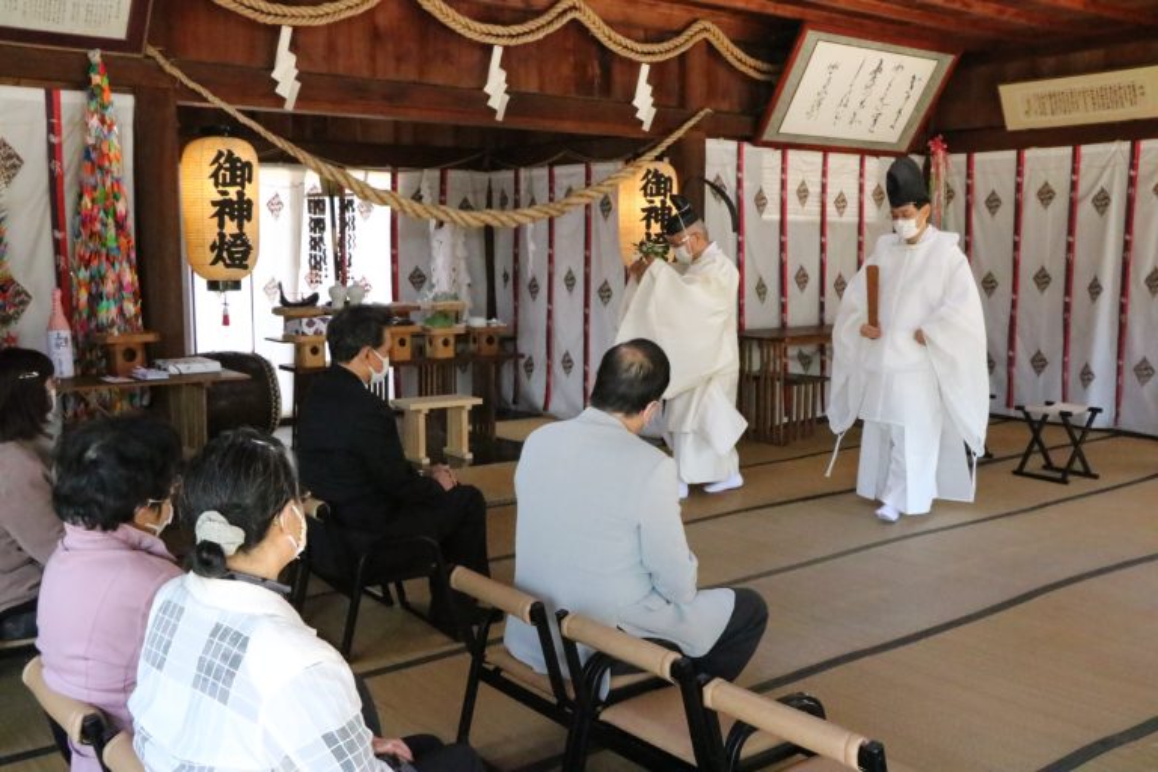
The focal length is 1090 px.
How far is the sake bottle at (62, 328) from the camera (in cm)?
449.2
